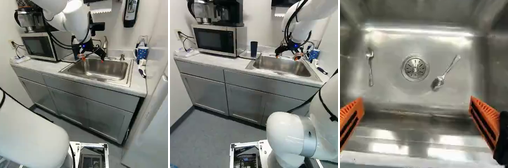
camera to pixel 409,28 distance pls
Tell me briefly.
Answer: Its depth is about 0.506 meters.
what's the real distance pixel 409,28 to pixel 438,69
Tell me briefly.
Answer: The distance is about 0.201 meters.
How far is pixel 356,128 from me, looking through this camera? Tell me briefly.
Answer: I'd say 0.278 meters.
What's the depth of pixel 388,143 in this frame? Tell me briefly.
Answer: I'd say 0.277 meters.
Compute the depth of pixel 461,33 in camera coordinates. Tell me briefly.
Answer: That's 0.498 meters.
